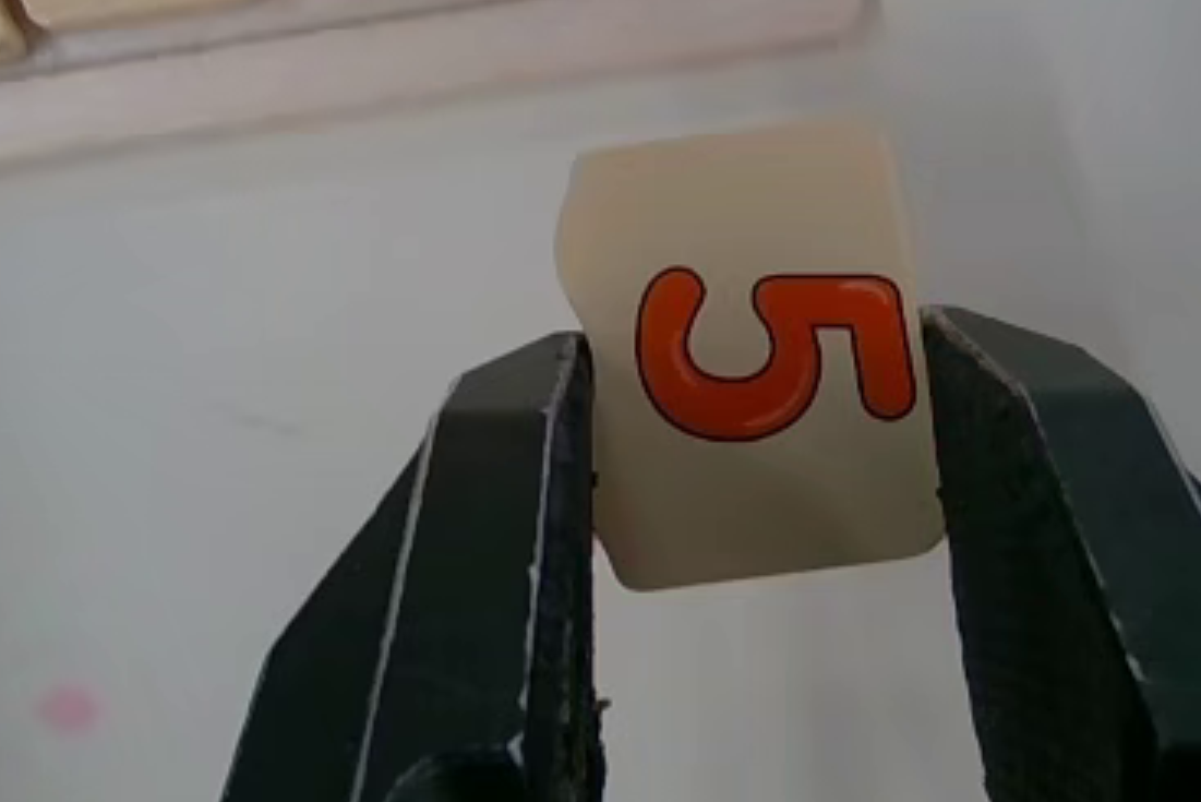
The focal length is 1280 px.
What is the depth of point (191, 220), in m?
0.142
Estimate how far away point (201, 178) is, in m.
0.143
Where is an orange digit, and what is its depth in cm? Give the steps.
Location: (787, 387)
Endpoints: (777, 276), (777, 433)
Apparent span = 433 - 276 = 157 px
True span ≈ 1.2 cm
Depth = focal length × true span / apparent span = 1280 × 1.2 / 157 = 9.8 cm
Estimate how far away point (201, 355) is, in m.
0.141
